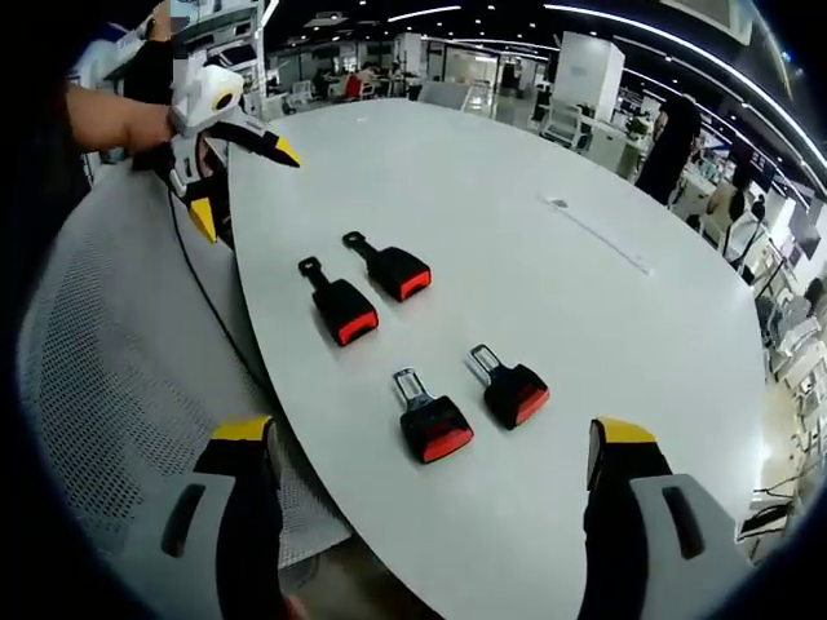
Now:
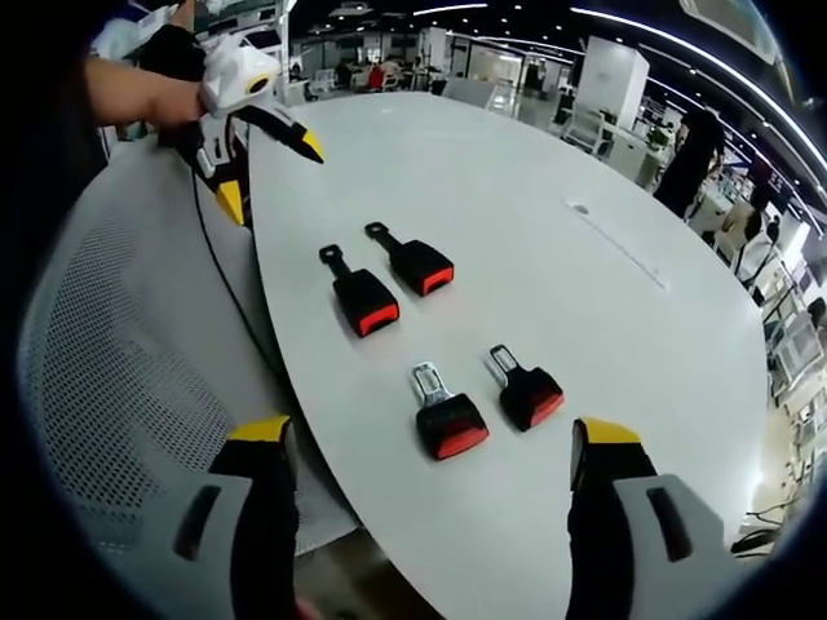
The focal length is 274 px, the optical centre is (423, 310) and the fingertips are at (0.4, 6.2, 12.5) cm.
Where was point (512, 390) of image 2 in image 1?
[496, 389]
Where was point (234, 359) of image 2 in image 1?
[221, 376]
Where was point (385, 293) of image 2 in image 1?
[363, 301]
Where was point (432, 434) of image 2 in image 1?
[416, 438]
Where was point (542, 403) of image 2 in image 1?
[526, 400]
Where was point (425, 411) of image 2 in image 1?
[409, 415]
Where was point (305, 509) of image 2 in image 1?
[297, 518]
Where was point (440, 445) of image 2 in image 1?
[425, 448]
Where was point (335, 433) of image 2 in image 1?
[322, 443]
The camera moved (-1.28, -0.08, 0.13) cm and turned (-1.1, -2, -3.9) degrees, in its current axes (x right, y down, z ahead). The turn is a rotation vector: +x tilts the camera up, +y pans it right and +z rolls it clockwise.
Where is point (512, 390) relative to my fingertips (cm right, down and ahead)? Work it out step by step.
Match in image 1: (496, 389)
Lens distortion: too large to triangulate
Depth ≈ 23.9 cm
Right of the camera ≈ 8.2 cm
Down from the camera ≈ 7.5 cm
Offset = (right, down, depth) - fingertips = (8.2, 7.5, 23.9) - (0.4, 6.2, 12.5) = (7.8, 1.3, 11.4) cm
Is that point where the fingertips would close? no
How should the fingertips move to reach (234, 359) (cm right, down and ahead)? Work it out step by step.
Match in image 1: (221, 376)
Lens distortion: too large to triangulate
Depth ≈ 22.9 cm
Right of the camera ≈ -19.4 cm
Down from the camera ≈ 5.1 cm
Offset = (right, down, depth) - fingertips = (-19.4, 5.1, 22.9) - (0.4, 6.2, 12.5) = (-19.8, -1.1, 10.4) cm
Is that point where the fingertips would close? no
